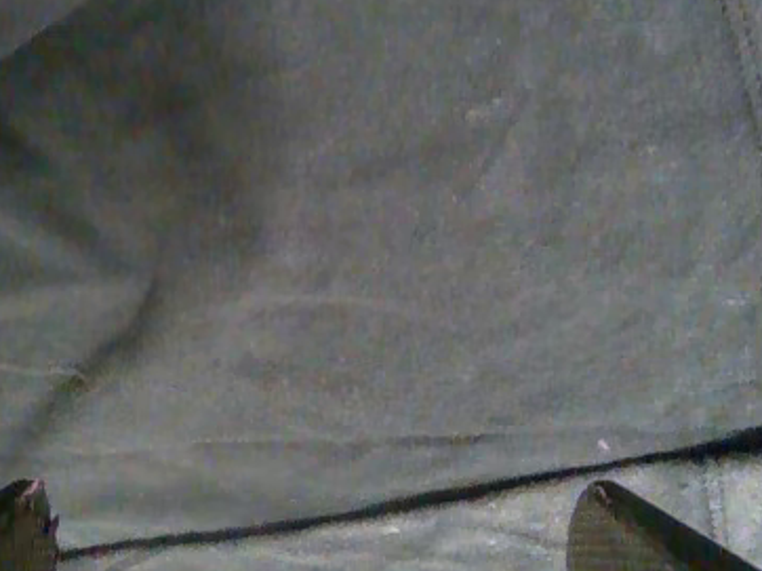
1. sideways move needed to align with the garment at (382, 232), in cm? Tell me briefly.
1.8 cm right, more or less.
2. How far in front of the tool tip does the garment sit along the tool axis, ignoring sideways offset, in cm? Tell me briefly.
10.1 cm.
